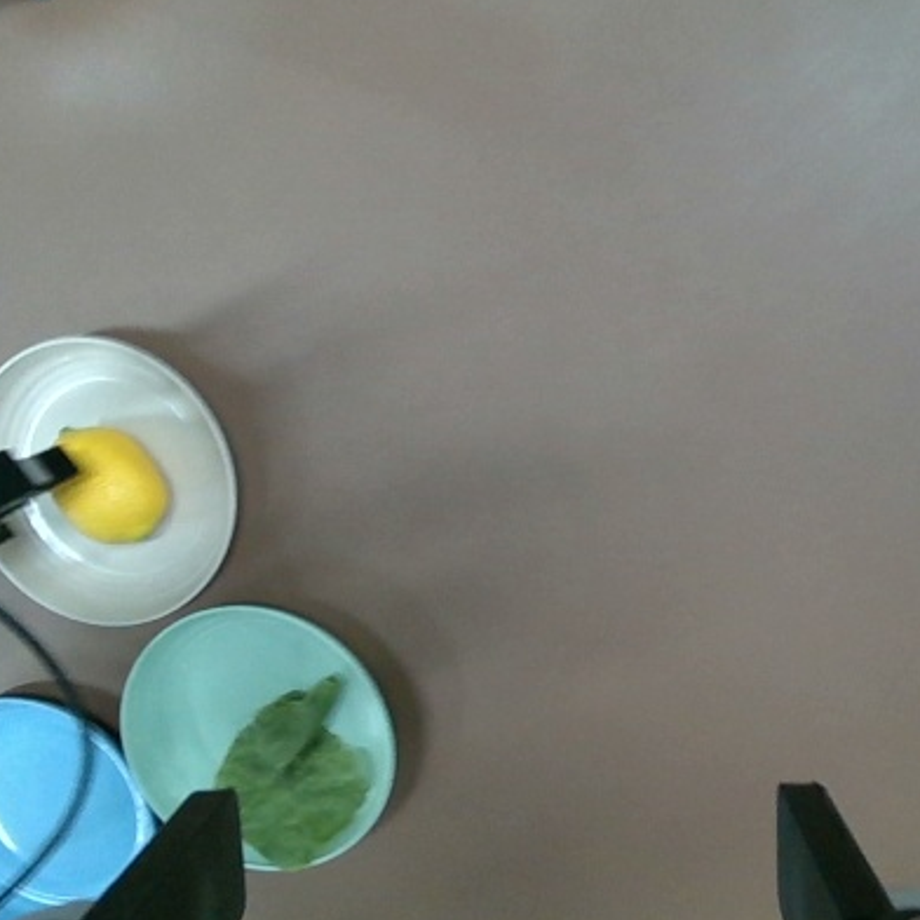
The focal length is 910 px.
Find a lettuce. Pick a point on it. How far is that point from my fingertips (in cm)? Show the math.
Where the fingertips would meet: at (511, 794), depth ≈ 16.4 cm
Lettuce: at (294, 778), depth ≈ 61.3 cm
Forward = object depth - fingertip depth = 61.3 - 16.4 = 44.9 cm
Right of the fingertips ≈ -17.7 cm
Down from the fingertips ≈ 15.3 cm
Total distance = √(forward² + right² + down²) = √(44.9² + (-17.7)² + 15.3²) = 50.6 cm
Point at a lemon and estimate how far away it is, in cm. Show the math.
Location: (113, 484)
Edge pixels: (112, 428), (112, 543)
Apparent span = 543 - 428 = 115 px
Actual span ≈ 7.8 cm
Distance = focal length · actual span / apparent span = 910 · 7.8 / 115 = 61.7 cm
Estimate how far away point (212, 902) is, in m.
0.137
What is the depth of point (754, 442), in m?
0.566
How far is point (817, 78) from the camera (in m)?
0.518
